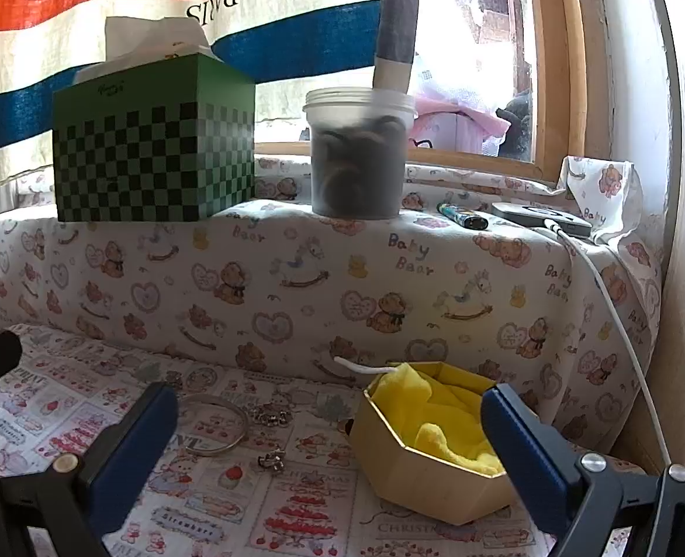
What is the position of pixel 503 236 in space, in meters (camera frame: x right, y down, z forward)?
(0.123, -0.032, 0.252)

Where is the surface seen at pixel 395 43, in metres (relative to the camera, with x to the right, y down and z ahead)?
(0.042, -0.183, 0.233)

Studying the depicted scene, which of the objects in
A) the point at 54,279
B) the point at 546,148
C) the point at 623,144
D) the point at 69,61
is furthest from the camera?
the point at 546,148

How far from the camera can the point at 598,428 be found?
10.93 inches

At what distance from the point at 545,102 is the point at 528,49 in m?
0.086

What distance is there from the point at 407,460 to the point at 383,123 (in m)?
0.228

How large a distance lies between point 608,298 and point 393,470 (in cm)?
17.6

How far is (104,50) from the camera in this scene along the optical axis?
26.5 cm

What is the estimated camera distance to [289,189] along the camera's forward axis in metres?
0.365

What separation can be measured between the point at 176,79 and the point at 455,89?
33.8 cm

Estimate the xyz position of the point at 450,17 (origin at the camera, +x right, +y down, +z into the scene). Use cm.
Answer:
(15.3, -36.1, 38.3)

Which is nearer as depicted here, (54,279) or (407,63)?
(407,63)

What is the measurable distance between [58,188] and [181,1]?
0.270m

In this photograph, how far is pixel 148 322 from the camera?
31.4 centimetres

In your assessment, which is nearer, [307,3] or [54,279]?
[307,3]

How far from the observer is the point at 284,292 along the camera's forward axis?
28.5 cm

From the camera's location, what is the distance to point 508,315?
0.263 m

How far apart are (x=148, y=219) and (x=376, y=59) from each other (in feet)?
0.729

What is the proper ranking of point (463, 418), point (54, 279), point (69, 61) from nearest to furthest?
point (463, 418) < point (69, 61) < point (54, 279)

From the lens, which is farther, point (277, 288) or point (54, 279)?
point (54, 279)

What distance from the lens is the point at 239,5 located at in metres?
0.273

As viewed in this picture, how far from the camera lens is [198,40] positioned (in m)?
0.254

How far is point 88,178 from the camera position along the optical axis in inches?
9.73
